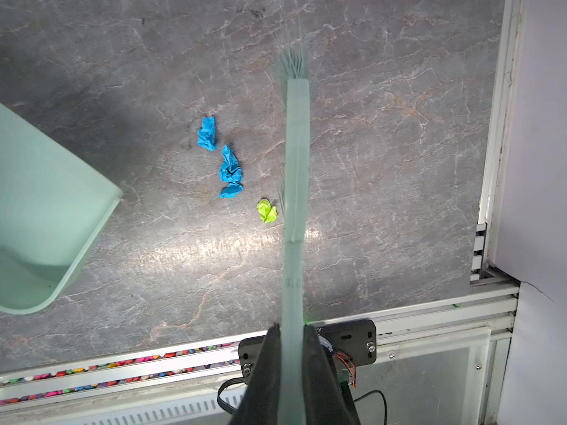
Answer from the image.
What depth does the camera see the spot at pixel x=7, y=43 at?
~22.7 centimeters

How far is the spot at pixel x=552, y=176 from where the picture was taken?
~28.3 centimeters

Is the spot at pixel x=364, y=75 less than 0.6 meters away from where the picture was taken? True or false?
True

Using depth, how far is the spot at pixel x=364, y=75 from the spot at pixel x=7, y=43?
~34.9 centimeters

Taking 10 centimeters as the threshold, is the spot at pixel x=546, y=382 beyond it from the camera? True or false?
True

